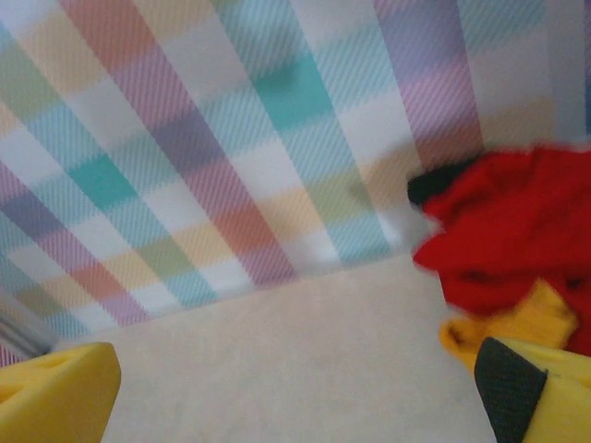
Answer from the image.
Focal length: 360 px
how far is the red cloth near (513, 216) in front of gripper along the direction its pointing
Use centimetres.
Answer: ~23.1 centimetres.
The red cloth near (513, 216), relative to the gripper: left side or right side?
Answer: Right.
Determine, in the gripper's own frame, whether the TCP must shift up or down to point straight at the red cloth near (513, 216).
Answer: Down.
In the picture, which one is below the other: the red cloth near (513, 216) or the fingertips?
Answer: The fingertips.
